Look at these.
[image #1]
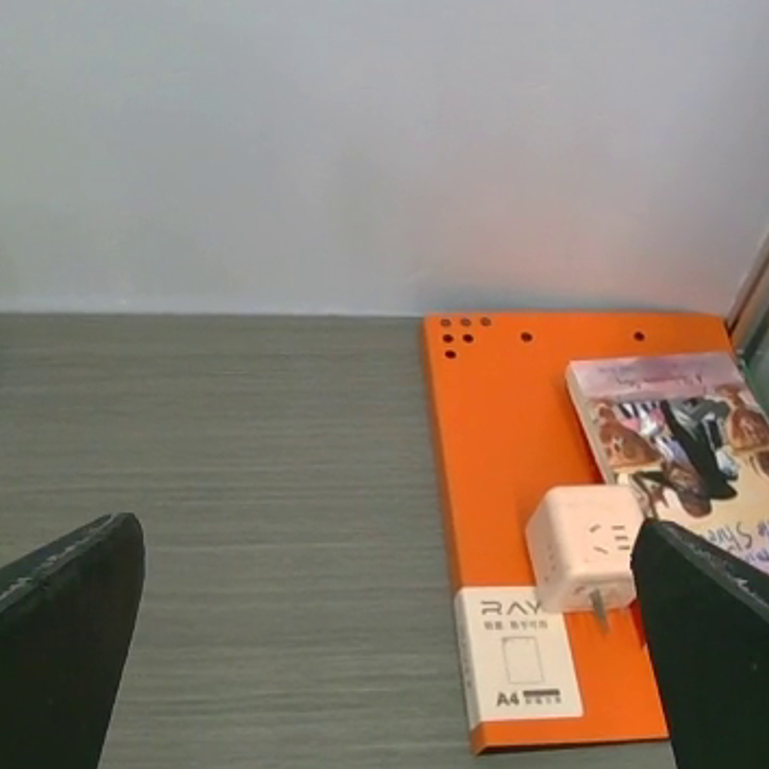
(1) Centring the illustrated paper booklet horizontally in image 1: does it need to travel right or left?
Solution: left
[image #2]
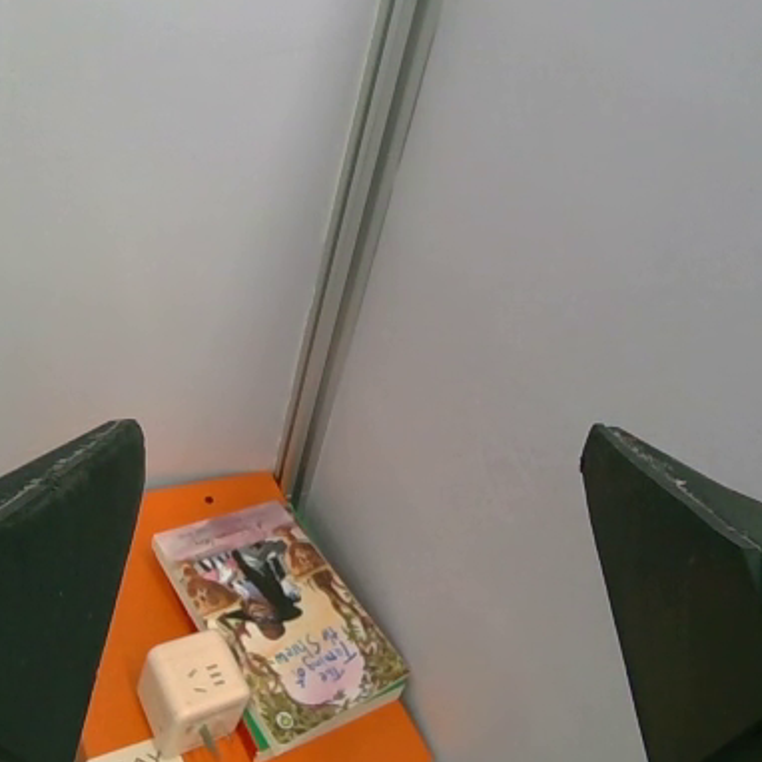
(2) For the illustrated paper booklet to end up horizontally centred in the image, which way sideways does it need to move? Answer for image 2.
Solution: right
